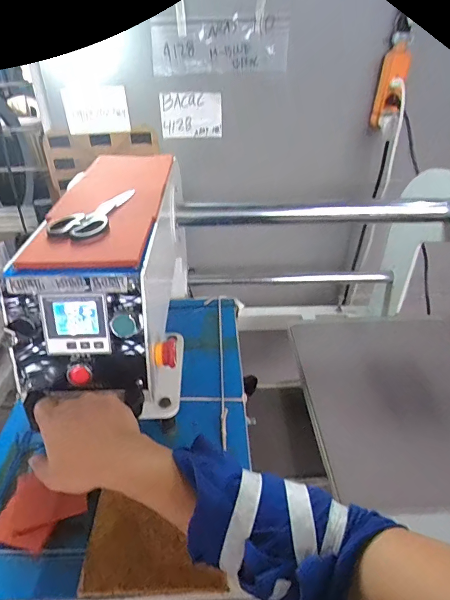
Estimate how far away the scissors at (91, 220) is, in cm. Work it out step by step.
Edges: (46, 230), (135, 193)
Physical size across the view ~ 12.8 cm
Size in pixels = sqrt((135 - 46)**2 + (230 - 193)**2) = 96 px
Focal length ~ 390 px
Distance from the camera = focal length * physical size / size in pixels = 390 * 12.8 / 96 = 52.0 cm
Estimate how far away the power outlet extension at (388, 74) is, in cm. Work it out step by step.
Edges: (399, 42), (380, 127)
Physical size across the view ~ 20.3 cm
Size in pixels = sqrt((399 - 380)**2 + (127 - 42)**2) = 87 px
Distance from the camera = focal length * physical size / size in pixels = 390 * 20.3 / 87 = 91.0 cm
